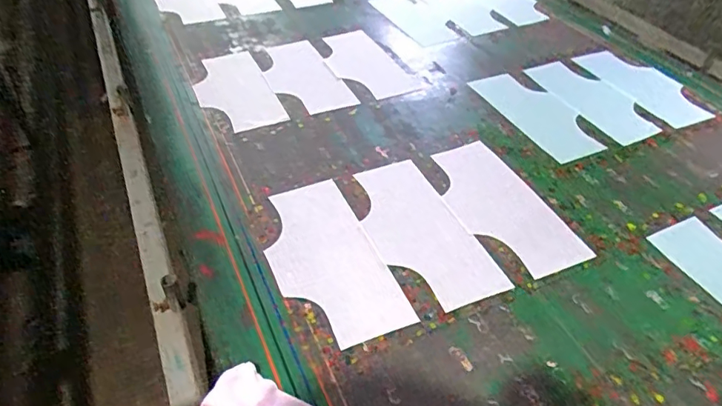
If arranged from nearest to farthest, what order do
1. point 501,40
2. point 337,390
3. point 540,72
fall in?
1. point 337,390
2. point 540,72
3. point 501,40

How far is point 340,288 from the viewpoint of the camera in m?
0.70

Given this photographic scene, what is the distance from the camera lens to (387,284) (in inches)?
28.13

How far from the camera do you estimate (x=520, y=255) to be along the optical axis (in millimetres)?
753

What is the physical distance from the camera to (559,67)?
121.6 cm

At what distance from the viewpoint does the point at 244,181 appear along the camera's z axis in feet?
2.81

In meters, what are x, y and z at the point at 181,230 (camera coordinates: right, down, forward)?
(-0.285, 0.043, 0.793)

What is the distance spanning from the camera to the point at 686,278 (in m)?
0.74

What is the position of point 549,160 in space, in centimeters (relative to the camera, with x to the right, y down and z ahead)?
(35.7, -8.1, 94.2)

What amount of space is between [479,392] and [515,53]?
3.151 ft

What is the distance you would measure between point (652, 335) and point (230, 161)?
2.326 ft

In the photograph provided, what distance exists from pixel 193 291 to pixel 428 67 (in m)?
0.79

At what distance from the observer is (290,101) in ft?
3.40

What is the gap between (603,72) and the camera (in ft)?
3.94

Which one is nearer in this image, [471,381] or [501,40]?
[471,381]

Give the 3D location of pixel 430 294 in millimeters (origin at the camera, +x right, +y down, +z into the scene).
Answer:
(98, 130, 705)

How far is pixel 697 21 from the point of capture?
173.1 centimetres

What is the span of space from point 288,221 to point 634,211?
0.57m

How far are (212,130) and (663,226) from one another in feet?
2.69

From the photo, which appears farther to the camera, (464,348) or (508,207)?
(508,207)

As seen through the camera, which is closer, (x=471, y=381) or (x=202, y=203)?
(x=471, y=381)

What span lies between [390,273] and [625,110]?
0.68 meters

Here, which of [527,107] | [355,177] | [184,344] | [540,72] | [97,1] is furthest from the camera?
[540,72]
